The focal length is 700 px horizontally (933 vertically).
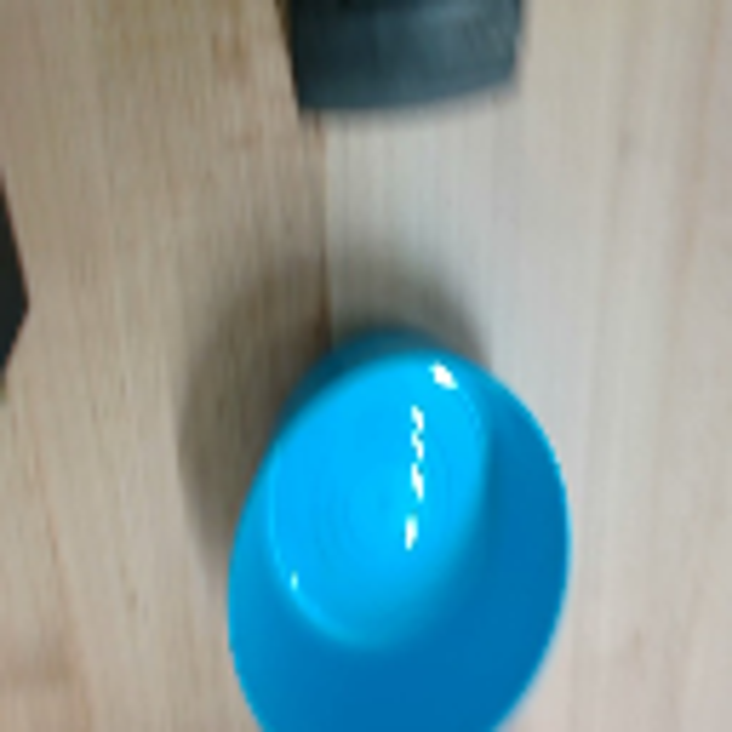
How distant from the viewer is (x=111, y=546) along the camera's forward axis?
0.27m

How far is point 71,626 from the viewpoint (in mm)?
273

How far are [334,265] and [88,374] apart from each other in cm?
8.9

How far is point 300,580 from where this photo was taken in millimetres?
274

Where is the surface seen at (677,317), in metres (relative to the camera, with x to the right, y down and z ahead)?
(0.117, -0.013, 0.268)

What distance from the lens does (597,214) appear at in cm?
25.2

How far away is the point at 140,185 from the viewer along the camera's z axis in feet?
0.75

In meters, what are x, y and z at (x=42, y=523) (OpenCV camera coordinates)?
(-0.117, 0.043, 0.258)

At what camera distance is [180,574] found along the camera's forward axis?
0.27m

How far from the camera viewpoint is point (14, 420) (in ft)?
0.81

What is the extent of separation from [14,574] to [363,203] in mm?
164

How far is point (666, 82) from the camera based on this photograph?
0.24m

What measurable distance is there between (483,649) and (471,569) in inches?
0.88

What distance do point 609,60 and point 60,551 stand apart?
0.767 feet

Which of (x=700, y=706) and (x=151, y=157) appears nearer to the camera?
(x=151, y=157)

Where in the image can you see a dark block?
(408, 42)
